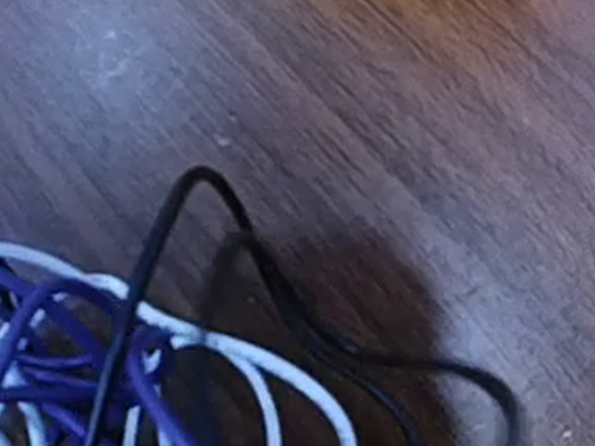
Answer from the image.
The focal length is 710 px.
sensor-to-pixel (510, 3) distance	4.9 inches
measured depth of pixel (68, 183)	5.0 inches
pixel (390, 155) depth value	4.8 inches
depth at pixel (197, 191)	4.9 inches
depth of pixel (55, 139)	5.1 inches
